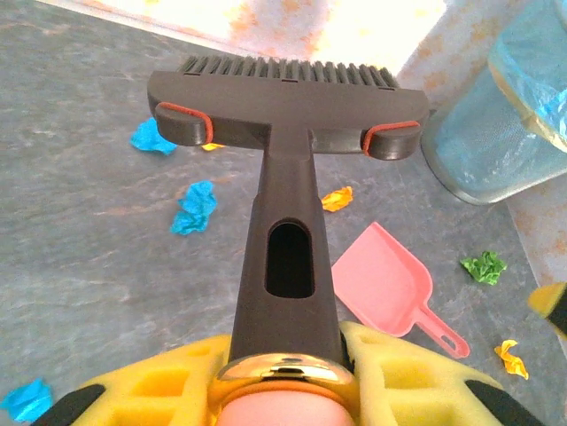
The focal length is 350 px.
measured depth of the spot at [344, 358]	0.073 metres
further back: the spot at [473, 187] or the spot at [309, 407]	the spot at [473, 187]
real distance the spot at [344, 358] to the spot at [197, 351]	0.033 metres
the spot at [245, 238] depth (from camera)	0.453 metres
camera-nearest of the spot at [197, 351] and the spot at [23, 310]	the spot at [197, 351]
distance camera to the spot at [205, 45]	0.574 metres
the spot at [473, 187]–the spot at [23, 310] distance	0.685 metres
